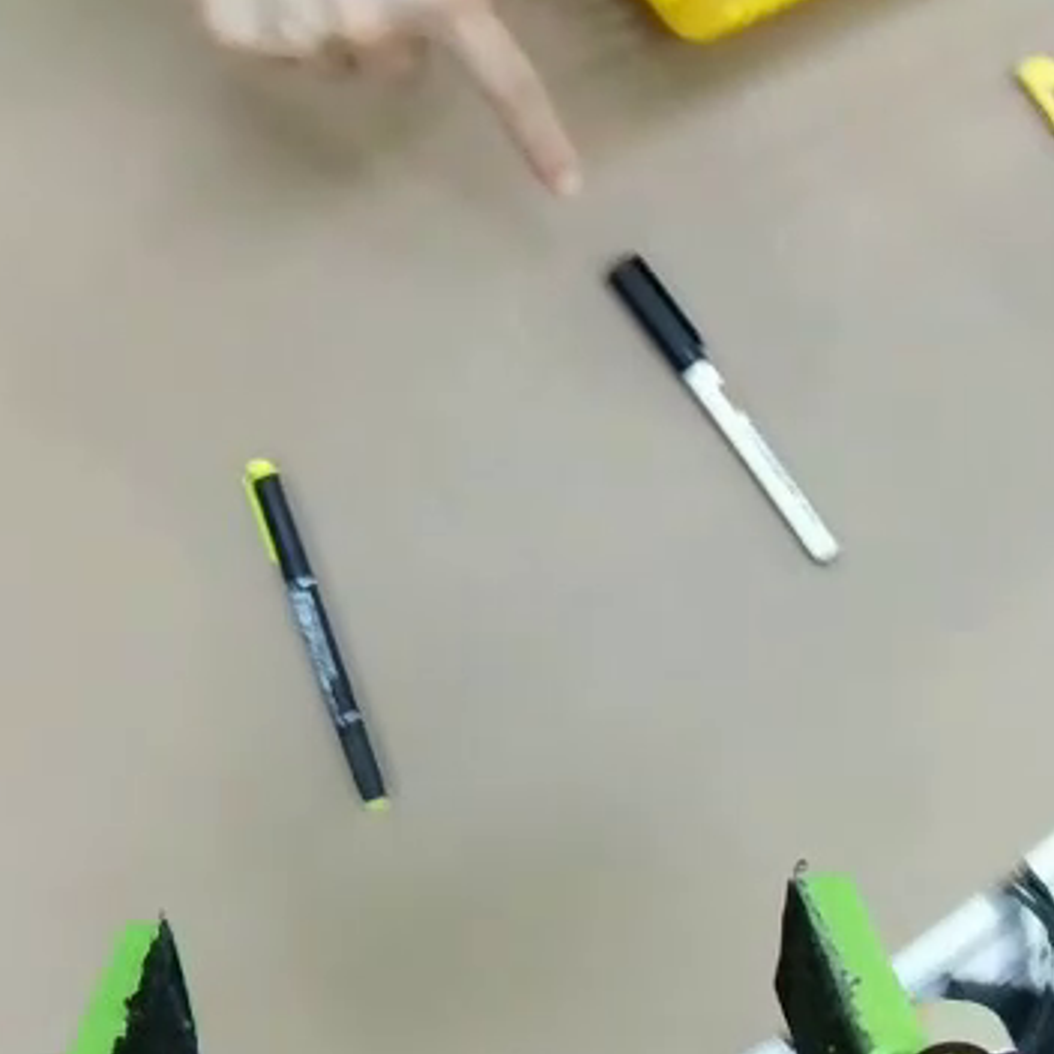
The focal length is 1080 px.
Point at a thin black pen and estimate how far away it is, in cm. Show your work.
Location: (318, 633)
Edges: (256, 463), (376, 805)
Apparent size = sqrt((376 - 256)^2 + (805 - 463)^2) = 362 px
Actual size: about 13.4 cm
Distance = focal length * actual size / apparent size = 1080 * 13.4 / 362 = 40.0 cm
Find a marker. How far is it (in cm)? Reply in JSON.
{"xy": [726, 408], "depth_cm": 39.4}
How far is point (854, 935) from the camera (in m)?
0.115
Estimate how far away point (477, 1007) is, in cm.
39.7
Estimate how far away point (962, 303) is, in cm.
39.8
